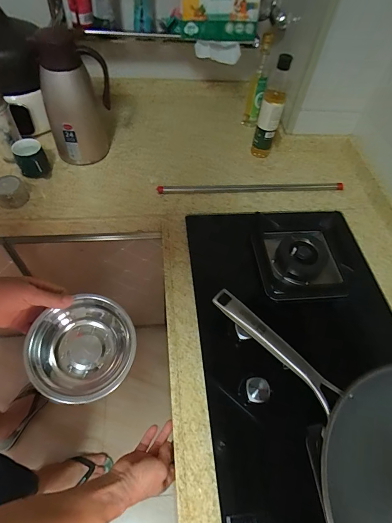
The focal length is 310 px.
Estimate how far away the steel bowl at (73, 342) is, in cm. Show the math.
Endpoints: (22, 351), (136, 351)
Physical size ≈ 17.1 cm
Size in the image = 136 - 22 = 114 px
Distance from the camera = focal length · physical size / size in the image = 310 · 17.1 / 114 = 46.5 cm
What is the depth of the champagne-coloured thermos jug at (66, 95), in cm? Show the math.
Endpoints: (63, 25), (87, 165)
Physical size ≈ 36.4 cm
Size in the image = √((87 - 63)² + (165 - 25)²) = 142 px
Distance from the camera = focal length · physical size / size in the image = 310 · 36.4 / 142 = 79.5 cm
